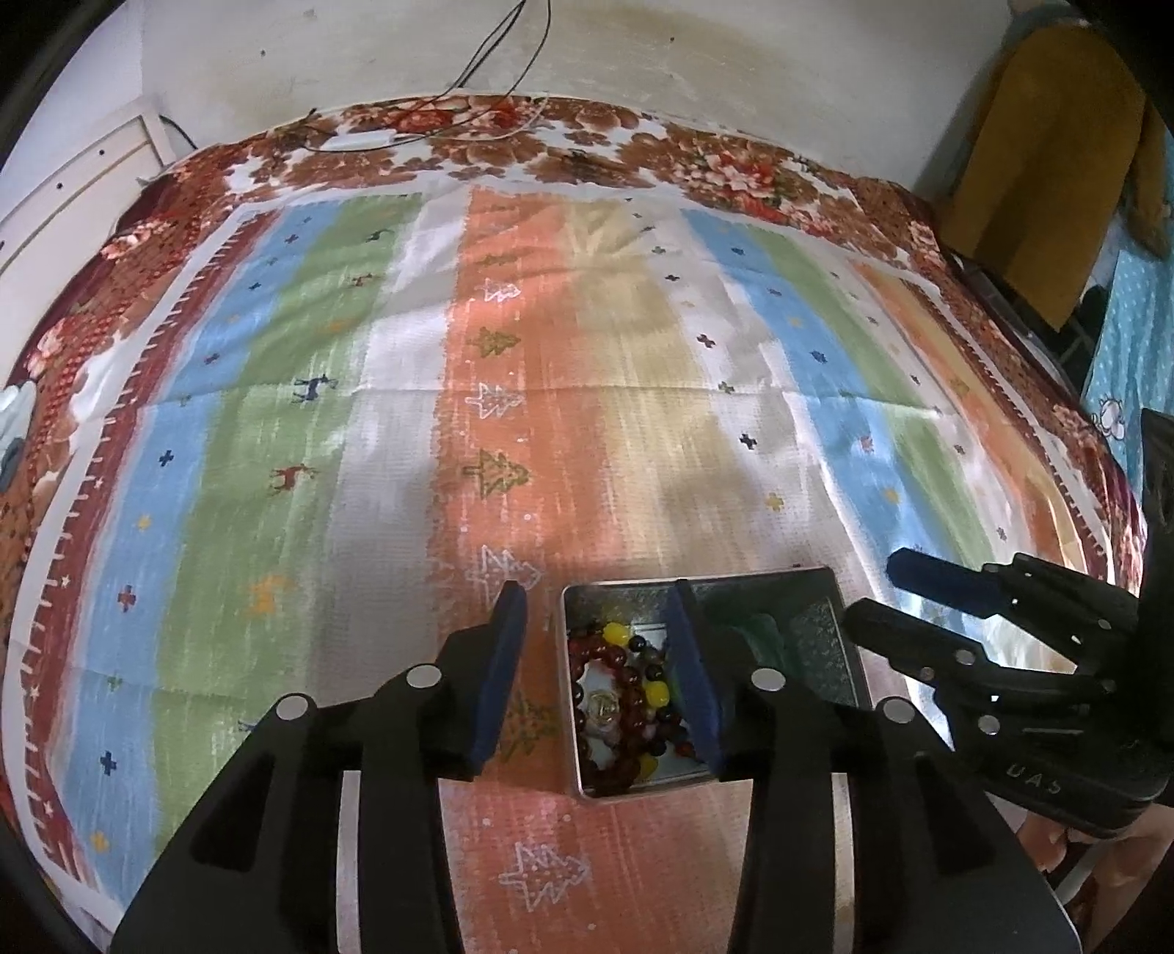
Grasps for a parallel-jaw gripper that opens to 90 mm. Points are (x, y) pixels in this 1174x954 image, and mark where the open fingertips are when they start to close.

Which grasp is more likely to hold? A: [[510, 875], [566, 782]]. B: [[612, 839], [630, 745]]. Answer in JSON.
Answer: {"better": "B", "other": "finger_hits_object"}

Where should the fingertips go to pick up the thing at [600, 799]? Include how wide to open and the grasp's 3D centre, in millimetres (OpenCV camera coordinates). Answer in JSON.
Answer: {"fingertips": [[602, 827], [634, 760]], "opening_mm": 34, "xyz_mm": [10, 131, 159]}

